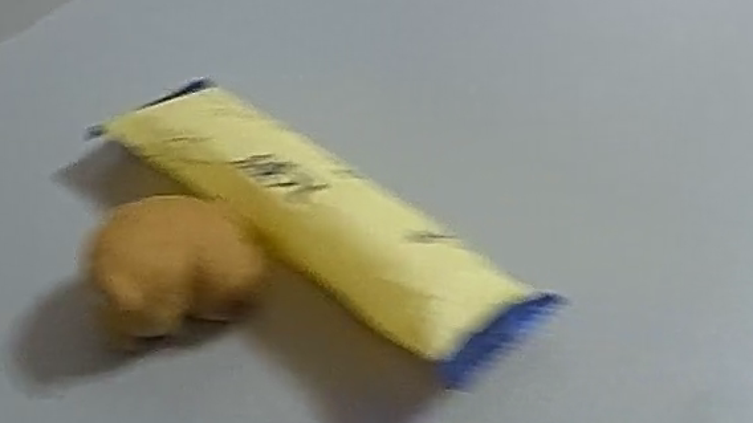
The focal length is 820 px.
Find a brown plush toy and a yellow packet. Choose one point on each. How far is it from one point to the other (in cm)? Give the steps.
Brown plush toy: pixel (170, 272), depth ≈ 19.5 cm
Yellow packet: pixel (326, 219), depth ≈ 20.7 cm
Offset across the image ≈ 4.0 cm
Depth offset = 20.7 - 19.5 = 1.2 cm
Distance = √(offset across the image² + depth offset²) = √(4.0² + 1.2²) = 4.2 cm
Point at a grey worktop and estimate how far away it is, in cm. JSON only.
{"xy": [684, 153], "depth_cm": 27.0}
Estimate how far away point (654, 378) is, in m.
0.21
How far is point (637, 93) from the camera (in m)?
0.29
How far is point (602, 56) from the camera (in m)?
0.30
